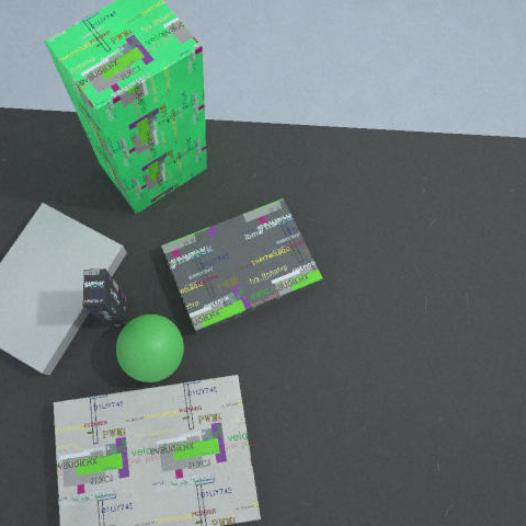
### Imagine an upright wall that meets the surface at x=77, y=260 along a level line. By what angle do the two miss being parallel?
90°

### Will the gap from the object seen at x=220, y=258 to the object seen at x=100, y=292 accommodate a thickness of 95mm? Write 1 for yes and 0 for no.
0

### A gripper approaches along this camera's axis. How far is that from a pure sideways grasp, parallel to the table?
72°

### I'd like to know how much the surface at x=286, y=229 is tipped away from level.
0°

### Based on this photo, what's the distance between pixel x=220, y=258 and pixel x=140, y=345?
130mm

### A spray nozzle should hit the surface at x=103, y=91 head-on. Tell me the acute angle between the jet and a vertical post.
0°

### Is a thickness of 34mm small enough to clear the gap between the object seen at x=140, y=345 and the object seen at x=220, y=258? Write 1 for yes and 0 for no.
0

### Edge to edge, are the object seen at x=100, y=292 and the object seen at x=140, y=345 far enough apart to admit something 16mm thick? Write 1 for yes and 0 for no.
0

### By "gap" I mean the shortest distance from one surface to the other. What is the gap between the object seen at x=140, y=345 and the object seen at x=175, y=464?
6mm

